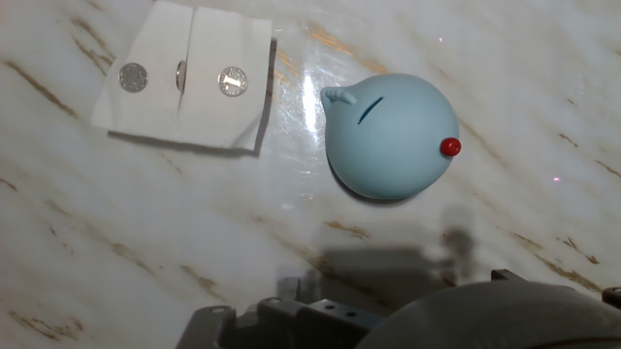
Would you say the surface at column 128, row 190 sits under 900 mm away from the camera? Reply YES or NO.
YES
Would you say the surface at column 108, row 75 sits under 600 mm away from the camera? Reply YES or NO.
YES
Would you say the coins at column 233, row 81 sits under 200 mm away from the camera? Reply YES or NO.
NO
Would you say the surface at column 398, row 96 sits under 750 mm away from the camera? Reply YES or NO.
YES
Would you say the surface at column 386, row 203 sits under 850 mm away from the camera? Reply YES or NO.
YES
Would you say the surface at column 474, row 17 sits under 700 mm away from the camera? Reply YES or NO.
YES
